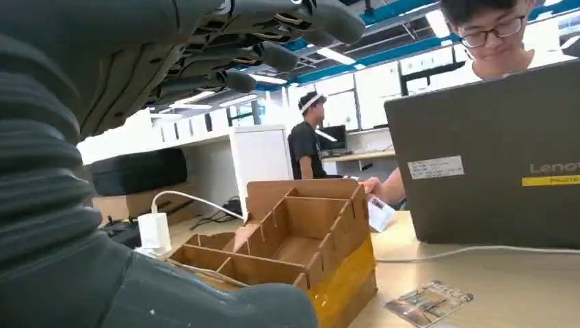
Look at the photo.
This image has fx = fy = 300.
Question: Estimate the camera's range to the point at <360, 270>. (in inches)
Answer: 12.4

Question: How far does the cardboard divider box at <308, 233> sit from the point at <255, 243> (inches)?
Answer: 2.9

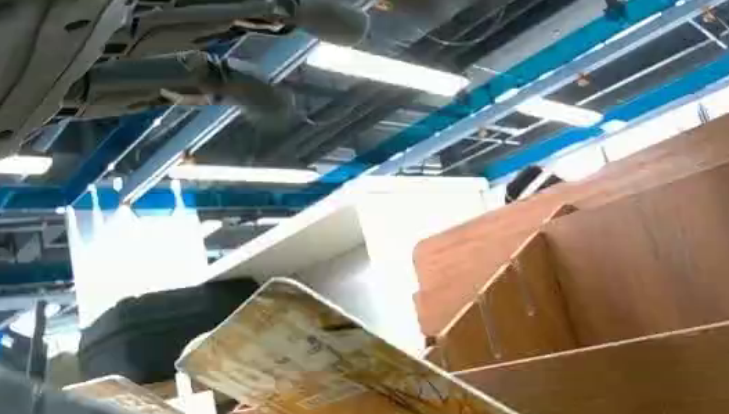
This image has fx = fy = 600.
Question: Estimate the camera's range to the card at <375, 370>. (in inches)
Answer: 3.3

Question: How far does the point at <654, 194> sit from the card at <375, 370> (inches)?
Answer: 6.7

